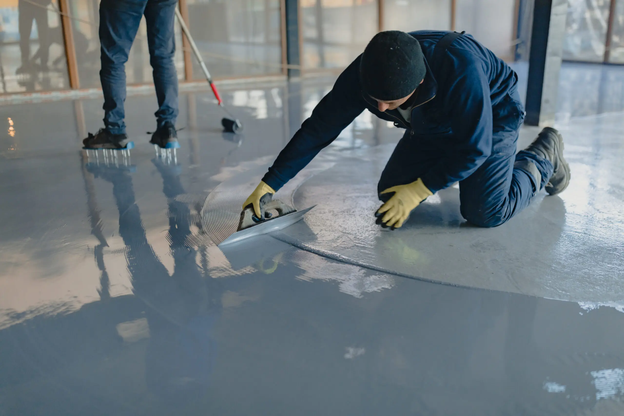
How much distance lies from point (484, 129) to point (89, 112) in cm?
379

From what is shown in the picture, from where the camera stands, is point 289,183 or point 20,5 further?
point 20,5

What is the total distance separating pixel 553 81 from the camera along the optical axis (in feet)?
11.8

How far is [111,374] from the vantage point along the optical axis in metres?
1.15

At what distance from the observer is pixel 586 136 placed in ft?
10.9

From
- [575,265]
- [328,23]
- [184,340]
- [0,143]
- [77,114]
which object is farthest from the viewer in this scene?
[328,23]

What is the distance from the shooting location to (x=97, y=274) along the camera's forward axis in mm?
1584

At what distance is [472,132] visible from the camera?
1614 mm

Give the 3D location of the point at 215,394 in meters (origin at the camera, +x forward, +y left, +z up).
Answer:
(1.08, 0.19, -0.37)

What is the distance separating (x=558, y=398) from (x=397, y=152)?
1242mm

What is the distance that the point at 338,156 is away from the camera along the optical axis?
2969 millimetres

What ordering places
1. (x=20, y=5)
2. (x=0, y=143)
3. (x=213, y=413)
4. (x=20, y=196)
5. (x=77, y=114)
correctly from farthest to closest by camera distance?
(x=20, y=5)
(x=77, y=114)
(x=0, y=143)
(x=20, y=196)
(x=213, y=413)

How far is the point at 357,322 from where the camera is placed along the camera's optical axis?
1328 mm

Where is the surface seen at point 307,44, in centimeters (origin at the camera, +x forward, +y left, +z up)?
(704, 7, 213)

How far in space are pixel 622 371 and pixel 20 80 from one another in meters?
5.80

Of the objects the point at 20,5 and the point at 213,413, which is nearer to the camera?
the point at 213,413

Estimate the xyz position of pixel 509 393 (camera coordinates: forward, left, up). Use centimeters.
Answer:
(107, -39, -37)

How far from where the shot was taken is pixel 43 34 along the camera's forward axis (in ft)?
17.9

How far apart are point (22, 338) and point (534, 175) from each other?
1.81 metres

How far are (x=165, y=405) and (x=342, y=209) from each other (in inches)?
47.6

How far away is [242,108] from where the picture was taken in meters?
4.74

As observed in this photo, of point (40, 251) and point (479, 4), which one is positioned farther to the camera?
point (479, 4)

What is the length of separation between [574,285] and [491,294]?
0.25m
